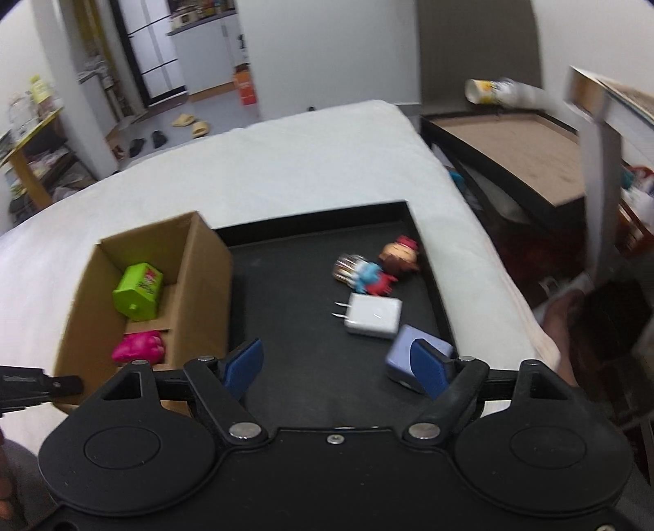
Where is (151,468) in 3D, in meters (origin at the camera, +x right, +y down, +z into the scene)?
(-0.034, 0.036, 0.040)

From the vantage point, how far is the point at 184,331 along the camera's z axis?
0.657ft

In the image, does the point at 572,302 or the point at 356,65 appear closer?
the point at 572,302

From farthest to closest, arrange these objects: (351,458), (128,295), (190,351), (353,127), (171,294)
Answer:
1. (353,127)
2. (171,294)
3. (128,295)
4. (190,351)
5. (351,458)

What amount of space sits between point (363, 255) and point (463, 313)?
12.2 cm

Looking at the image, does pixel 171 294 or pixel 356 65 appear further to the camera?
pixel 356 65

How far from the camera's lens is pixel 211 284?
0.254 meters

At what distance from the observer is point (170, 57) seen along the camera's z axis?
202.5cm

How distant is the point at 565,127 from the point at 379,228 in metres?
0.620

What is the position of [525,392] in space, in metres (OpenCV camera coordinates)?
(0.051, 0.033, 0.067)

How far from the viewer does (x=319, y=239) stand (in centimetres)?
34.8

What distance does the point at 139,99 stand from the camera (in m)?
2.221

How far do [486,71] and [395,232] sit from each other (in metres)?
0.575

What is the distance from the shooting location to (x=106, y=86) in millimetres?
1816

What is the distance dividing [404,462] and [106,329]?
1.100 feet

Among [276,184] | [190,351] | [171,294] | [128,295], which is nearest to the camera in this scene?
[190,351]

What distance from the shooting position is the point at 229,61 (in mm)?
1904

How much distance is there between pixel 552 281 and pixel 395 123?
461 mm

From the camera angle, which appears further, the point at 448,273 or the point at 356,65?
the point at 356,65

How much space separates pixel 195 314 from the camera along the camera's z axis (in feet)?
0.717

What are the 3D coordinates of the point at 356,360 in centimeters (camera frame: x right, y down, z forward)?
(1.7, 7.8, 25.9)

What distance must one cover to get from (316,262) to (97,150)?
1855 millimetres

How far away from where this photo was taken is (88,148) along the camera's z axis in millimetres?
1210
